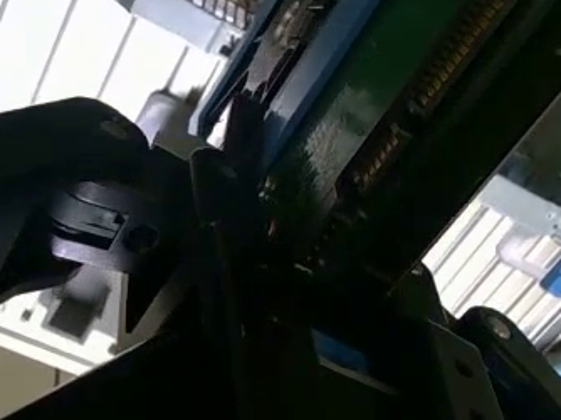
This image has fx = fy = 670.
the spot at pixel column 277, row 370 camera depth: 8.0 cm
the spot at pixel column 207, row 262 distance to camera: 9.6 cm
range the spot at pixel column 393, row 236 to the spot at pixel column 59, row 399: 5.9 cm
